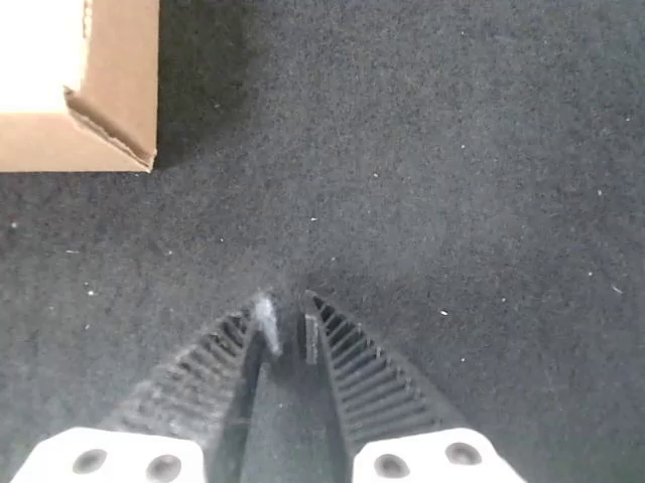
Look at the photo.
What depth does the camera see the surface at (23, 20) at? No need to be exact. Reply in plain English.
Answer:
From the viewpoint of this photo, the surface at (23, 20) is 0.09 meters away.
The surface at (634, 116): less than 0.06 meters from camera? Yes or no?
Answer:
no
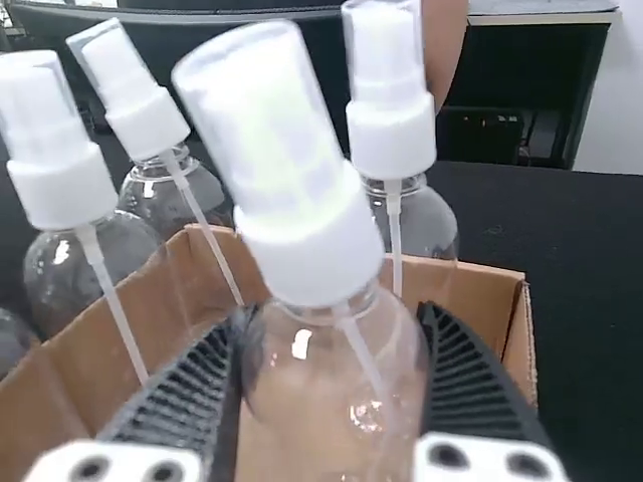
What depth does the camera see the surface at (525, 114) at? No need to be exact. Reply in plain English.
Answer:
From the viewpoint of this photo, the surface at (525, 114) is 1.73 meters away.
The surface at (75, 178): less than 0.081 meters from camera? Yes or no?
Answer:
no
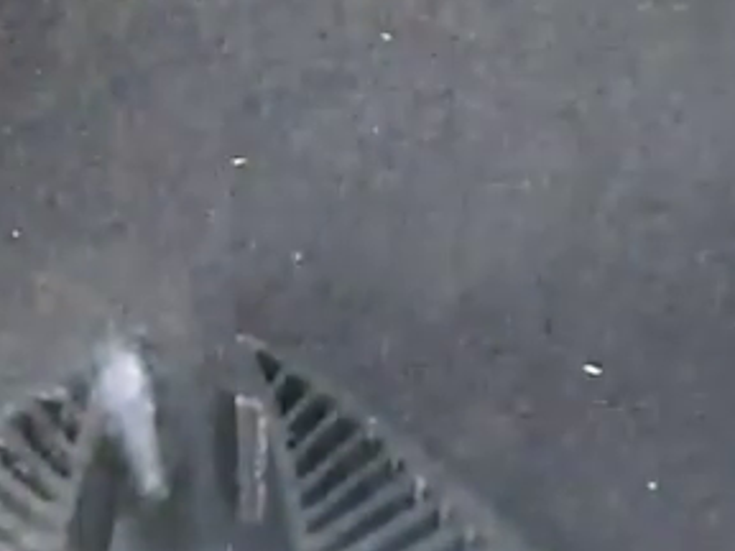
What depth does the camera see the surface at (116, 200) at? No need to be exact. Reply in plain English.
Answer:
From the viewpoint of this photo, the surface at (116, 200) is 0.14 meters away.
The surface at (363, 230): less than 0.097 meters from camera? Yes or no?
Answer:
no
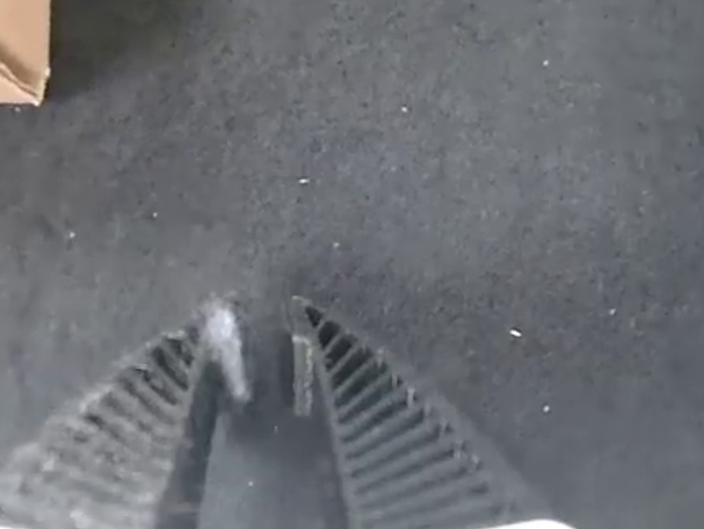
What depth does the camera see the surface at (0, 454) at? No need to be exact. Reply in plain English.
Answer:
From the viewpoint of this photo, the surface at (0, 454) is 0.14 meters away.
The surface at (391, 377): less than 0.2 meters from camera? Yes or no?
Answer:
yes
